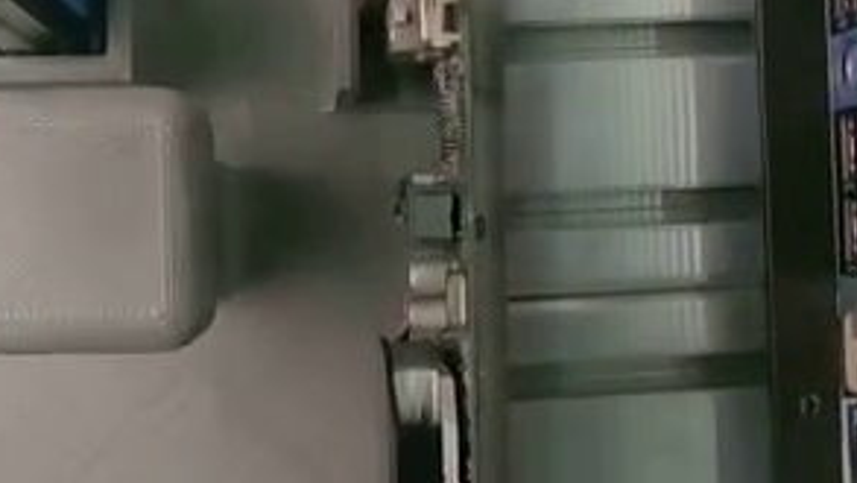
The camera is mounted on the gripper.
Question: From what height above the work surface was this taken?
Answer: Roughly 0.268m.

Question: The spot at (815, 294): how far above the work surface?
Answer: Roughly 0.017m.

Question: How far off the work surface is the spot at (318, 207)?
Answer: Roughly 0.000m.

